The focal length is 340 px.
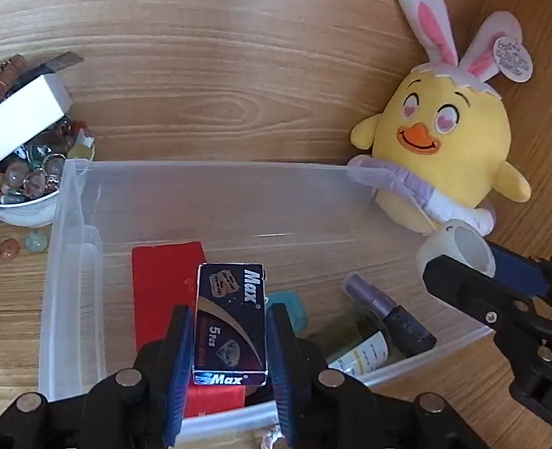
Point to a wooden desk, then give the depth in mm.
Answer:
(232, 107), 311 mm

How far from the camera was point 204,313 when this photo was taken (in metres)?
0.122

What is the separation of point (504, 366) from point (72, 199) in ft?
1.297

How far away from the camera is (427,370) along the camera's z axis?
0.772 feet

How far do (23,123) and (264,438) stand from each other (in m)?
0.249

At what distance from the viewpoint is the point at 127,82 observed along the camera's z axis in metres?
0.250

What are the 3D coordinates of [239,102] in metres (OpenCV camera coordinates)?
(-0.033, -0.119, 0.311)

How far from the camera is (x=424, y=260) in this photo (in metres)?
0.152

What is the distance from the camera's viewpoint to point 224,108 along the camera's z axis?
1.013 ft

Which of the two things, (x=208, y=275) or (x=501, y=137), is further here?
(x=501, y=137)

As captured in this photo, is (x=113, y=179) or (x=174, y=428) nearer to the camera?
(x=174, y=428)

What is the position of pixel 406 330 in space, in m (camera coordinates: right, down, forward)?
(0.097, 0.076, 0.223)

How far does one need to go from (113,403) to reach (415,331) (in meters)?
0.215

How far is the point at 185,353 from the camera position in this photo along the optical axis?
9.5cm

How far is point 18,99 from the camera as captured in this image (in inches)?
6.17

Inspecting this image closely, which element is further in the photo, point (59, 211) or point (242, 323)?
point (59, 211)

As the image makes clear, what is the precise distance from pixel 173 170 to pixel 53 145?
10.2 cm

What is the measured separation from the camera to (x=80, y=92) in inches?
9.26
